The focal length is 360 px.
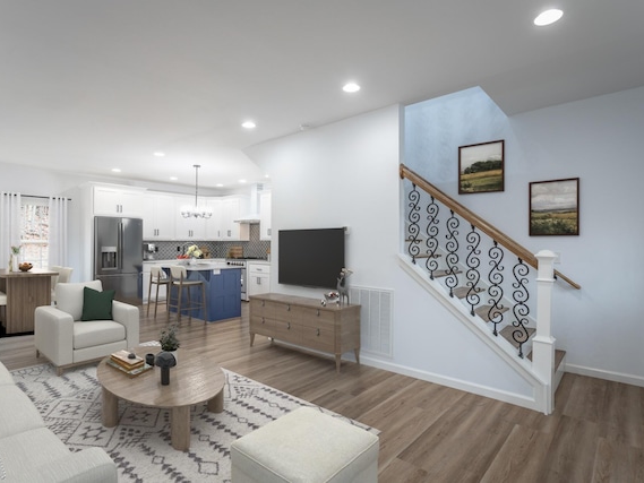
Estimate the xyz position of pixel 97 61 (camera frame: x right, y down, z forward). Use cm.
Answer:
(-186, -149, 293)

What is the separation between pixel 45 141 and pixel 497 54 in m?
5.89

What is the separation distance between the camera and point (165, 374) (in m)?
2.58

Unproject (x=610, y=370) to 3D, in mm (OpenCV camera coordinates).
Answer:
(2958, 1325, 3754)

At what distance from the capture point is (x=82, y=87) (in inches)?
134

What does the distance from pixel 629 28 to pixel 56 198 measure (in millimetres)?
8623

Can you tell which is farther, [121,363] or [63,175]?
[63,175]

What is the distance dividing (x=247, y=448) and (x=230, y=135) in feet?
13.8

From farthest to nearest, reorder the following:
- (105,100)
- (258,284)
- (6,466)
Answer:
(258,284)
(105,100)
(6,466)

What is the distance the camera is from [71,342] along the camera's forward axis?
3.60 m

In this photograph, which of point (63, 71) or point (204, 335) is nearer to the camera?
point (63, 71)

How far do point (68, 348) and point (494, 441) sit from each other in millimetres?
3931

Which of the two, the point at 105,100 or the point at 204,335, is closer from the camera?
the point at 105,100

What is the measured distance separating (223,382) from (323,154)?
2.99m

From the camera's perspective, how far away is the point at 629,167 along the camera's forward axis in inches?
145

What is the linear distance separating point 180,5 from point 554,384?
13.7 feet

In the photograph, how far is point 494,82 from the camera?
3420 millimetres

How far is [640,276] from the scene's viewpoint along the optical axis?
3.62m

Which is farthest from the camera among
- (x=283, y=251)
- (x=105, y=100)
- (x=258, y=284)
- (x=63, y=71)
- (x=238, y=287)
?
(x=258, y=284)

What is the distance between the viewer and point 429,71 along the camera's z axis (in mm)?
3187

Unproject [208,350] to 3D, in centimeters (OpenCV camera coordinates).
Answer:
(-145, 139, 455)

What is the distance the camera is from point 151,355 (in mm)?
2932

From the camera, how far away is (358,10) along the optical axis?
233cm
